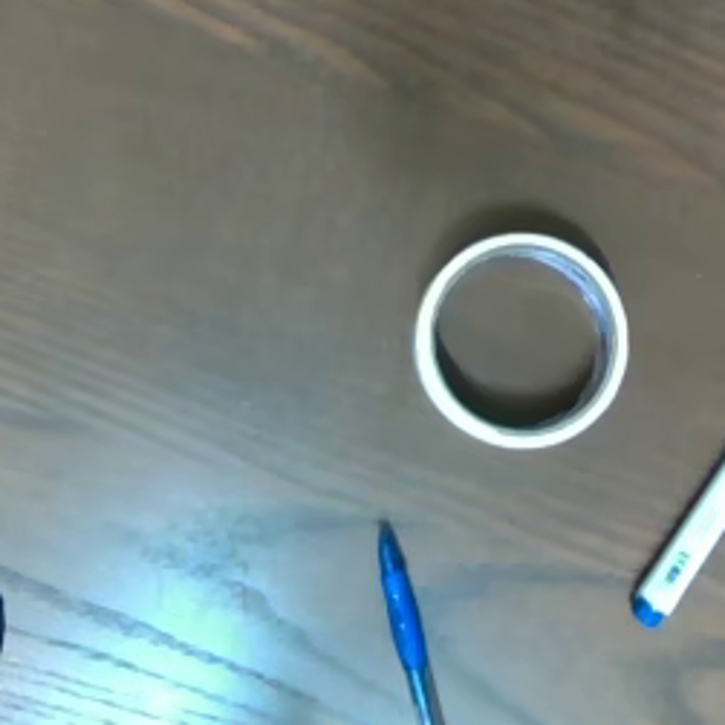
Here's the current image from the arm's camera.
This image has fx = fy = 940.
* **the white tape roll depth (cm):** 40.1
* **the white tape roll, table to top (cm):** 2.5
